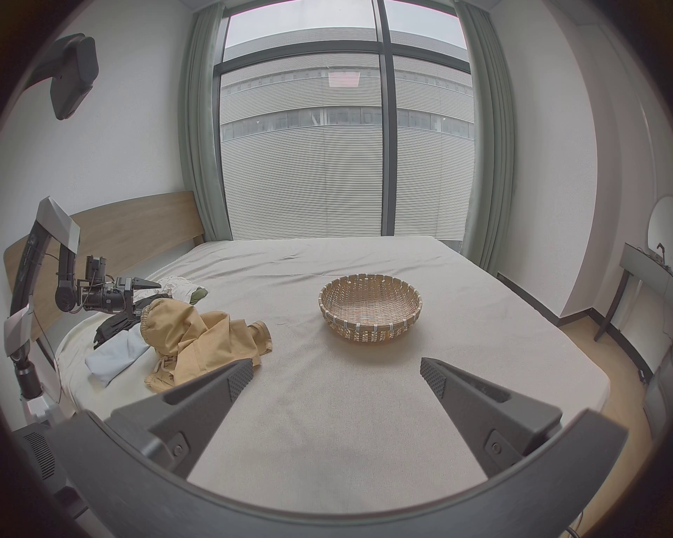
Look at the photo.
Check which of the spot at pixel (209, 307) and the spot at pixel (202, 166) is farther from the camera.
It would be the spot at pixel (202, 166).
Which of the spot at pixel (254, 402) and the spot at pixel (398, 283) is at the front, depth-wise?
The spot at pixel (254, 402).
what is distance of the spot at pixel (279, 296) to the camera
Somewhere near 63 centimeters.
